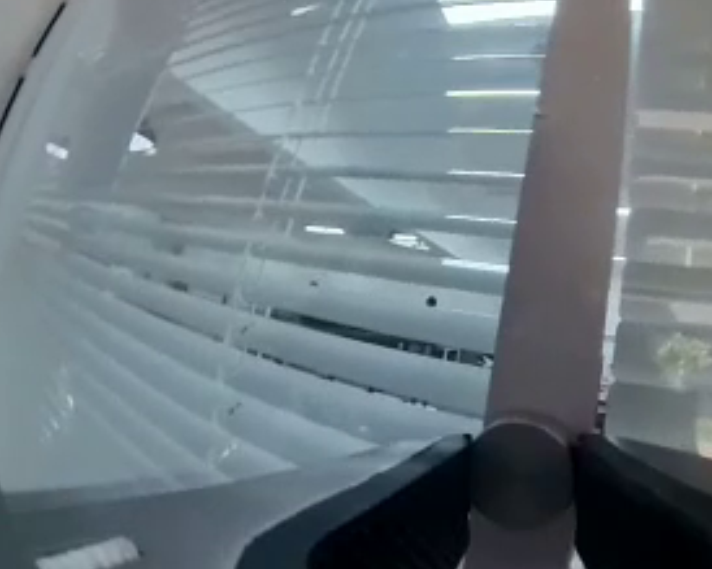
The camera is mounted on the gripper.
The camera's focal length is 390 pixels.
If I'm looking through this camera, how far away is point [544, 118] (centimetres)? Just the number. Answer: 10.5
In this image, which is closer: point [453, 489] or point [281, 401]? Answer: point [453, 489]
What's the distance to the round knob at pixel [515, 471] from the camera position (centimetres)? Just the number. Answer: 9.6
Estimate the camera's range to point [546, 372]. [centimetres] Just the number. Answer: 9.9
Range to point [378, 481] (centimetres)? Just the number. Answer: 8.5
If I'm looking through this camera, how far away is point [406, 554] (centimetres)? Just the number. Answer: 8.5
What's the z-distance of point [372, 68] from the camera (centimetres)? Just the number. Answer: 22.6
